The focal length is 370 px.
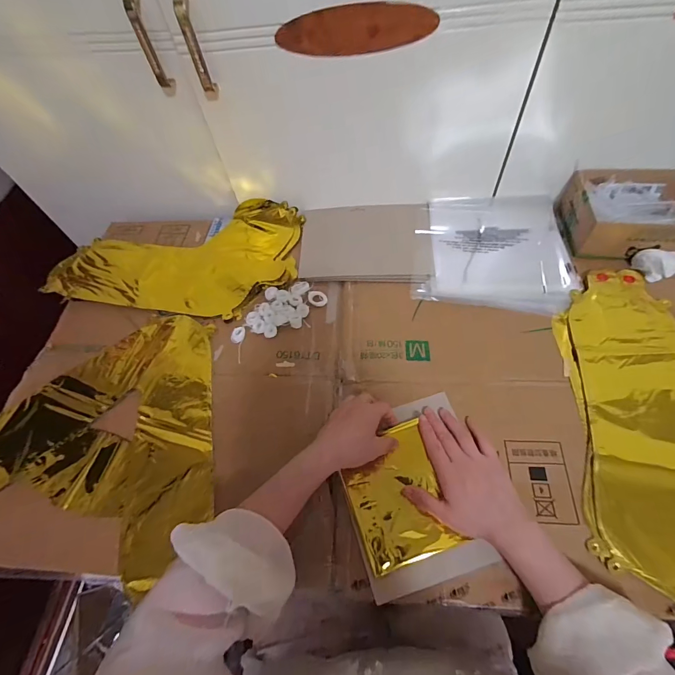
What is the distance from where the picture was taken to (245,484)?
0.469 meters

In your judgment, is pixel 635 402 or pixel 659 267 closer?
pixel 635 402

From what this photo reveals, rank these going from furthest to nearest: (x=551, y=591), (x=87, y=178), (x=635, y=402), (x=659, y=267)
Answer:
(x=87, y=178)
(x=659, y=267)
(x=635, y=402)
(x=551, y=591)

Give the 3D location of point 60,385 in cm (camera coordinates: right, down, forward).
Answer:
(-41.5, 7.3, 55.4)

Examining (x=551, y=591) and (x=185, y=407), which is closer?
(x=551, y=591)

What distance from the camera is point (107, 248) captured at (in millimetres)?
697

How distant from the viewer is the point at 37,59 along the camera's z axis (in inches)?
23.34

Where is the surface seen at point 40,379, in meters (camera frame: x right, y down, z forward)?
(-0.451, 0.064, 0.562)

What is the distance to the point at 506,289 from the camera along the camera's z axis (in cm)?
57.2

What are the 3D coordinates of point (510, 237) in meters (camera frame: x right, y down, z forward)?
(0.289, -0.168, 0.619)

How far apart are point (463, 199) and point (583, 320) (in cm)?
29.6

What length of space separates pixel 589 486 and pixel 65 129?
0.984 metres

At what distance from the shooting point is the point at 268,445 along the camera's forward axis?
490 millimetres

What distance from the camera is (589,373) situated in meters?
0.495

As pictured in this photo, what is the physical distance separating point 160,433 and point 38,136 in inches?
24.39

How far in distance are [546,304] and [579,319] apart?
48 millimetres

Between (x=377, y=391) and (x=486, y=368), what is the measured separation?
0.155m

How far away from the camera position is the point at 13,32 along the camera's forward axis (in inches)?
22.18

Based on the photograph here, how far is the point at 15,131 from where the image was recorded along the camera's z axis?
2.233 feet

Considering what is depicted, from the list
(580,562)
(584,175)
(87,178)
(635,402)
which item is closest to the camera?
(580,562)

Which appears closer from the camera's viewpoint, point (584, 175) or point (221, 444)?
point (221, 444)

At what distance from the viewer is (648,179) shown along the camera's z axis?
24.95 inches

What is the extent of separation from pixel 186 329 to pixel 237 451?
0.701ft
